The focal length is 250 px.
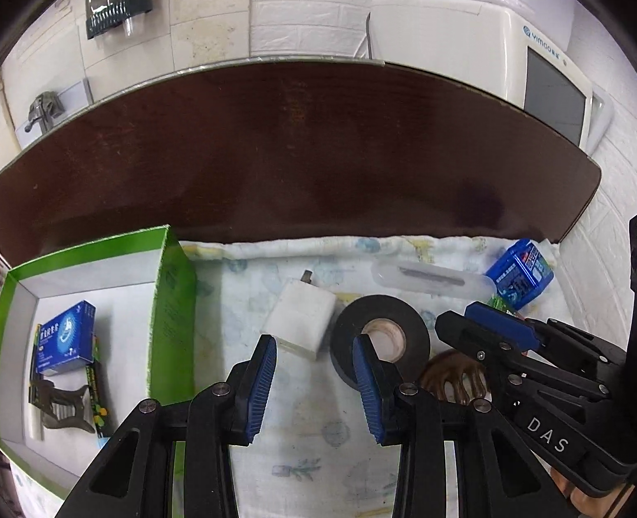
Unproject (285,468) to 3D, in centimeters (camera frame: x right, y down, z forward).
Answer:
(-2.2, 14.0, 12.7)

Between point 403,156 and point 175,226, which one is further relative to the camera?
point 175,226

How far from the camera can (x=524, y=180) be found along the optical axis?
17.3 centimetres

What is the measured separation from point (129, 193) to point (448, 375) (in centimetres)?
28.0

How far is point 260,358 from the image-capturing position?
9.5 cm

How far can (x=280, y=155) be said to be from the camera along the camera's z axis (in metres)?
0.151

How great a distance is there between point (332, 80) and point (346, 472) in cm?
24.4

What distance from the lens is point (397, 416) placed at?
0.065 m

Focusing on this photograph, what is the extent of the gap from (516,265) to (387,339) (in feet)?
0.482

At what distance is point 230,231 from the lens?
197 millimetres

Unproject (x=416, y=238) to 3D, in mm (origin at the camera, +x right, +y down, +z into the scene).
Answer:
(90, -20, 222)

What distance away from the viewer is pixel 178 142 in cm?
12.9

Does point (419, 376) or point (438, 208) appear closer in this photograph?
point (419, 376)

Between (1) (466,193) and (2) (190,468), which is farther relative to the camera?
(1) (466,193)

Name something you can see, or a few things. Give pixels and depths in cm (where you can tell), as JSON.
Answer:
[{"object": "cloth", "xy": [318, 447], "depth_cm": 13.8}, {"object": "blue carton", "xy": [65, 338]}]

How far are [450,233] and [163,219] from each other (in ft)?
0.849

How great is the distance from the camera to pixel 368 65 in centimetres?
10.8

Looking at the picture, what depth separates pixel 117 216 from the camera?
0.524 feet
